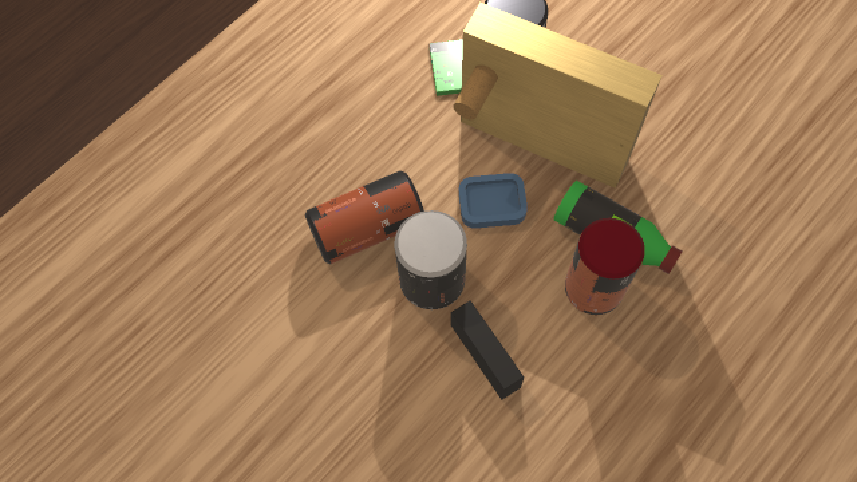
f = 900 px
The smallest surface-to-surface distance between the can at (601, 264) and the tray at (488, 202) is 79 millimetres.
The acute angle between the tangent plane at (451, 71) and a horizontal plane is 0 deg.
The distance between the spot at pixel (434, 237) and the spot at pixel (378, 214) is 92 millimetres.
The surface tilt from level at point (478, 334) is 1 deg.
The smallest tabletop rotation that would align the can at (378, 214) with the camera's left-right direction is 25 deg.
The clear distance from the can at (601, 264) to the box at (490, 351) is 101 millimetres.
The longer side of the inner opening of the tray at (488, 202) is 60 millimetres.
